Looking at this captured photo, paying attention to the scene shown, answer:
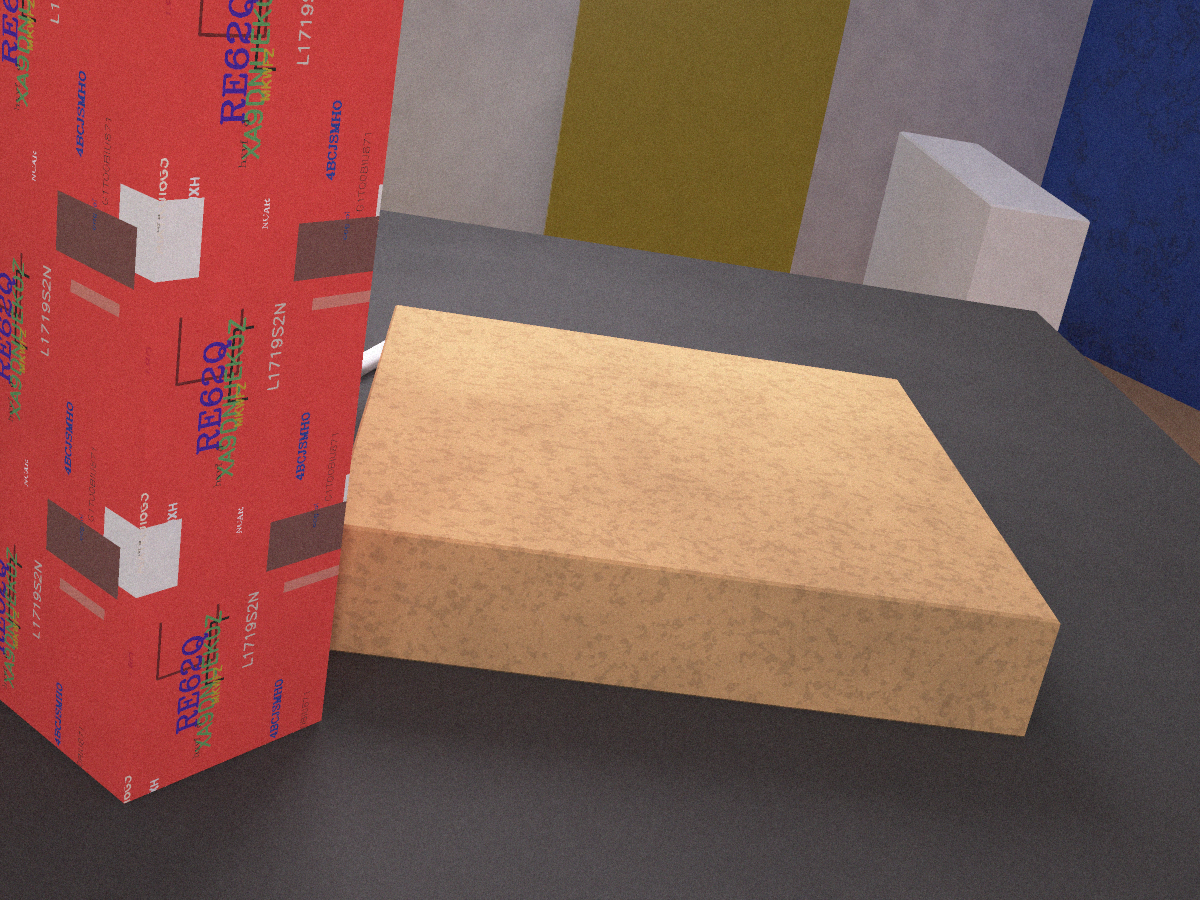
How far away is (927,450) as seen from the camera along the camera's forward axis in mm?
501

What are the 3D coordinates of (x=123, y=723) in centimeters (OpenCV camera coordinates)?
(-10.0, 5.7, 31.0)

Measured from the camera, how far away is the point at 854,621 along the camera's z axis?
39.1 centimetres

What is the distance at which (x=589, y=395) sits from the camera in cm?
49.5

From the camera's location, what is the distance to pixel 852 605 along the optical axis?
38.9 cm

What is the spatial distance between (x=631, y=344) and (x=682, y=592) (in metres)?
0.18

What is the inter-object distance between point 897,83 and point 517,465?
11.558 ft

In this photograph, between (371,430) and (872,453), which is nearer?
(371,430)

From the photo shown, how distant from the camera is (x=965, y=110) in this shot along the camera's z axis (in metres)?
3.89

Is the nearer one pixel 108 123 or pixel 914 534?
pixel 108 123

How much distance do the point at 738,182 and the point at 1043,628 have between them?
208.0cm

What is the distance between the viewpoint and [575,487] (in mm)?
422

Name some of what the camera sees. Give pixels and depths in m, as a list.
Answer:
- box (677,529): 0.407 m

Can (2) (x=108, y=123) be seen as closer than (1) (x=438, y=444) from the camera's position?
Yes

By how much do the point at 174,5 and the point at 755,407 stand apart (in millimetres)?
292

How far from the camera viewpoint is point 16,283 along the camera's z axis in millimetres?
304

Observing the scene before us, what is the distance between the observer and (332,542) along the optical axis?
0.34 m

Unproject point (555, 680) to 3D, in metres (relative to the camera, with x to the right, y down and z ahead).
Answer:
(-0.012, 0.061, 0.394)
